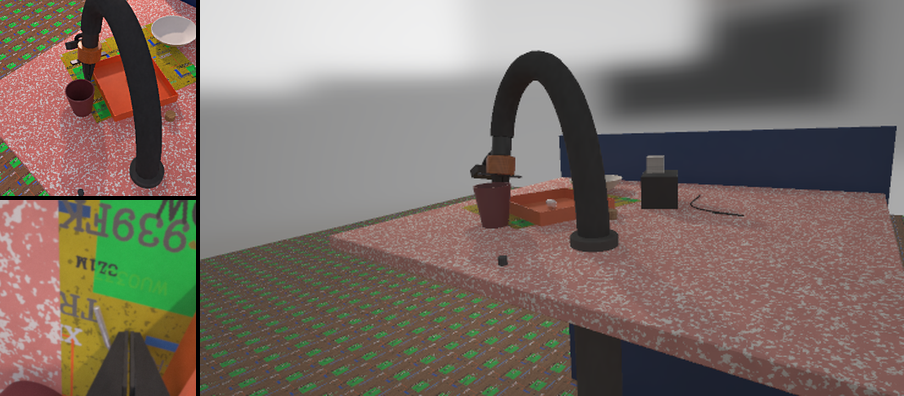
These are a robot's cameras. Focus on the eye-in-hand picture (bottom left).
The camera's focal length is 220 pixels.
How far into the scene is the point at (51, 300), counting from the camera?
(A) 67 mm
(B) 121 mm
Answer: B
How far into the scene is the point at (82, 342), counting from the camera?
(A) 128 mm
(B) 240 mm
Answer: A
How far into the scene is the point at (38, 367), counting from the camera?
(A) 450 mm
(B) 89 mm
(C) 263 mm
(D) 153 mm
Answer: D
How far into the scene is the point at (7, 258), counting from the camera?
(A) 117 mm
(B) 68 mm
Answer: A
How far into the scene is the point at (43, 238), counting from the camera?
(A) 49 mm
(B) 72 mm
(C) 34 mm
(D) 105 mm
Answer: D
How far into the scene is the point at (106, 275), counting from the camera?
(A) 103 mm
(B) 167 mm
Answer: A
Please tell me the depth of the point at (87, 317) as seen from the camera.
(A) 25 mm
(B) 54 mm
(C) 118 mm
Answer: C
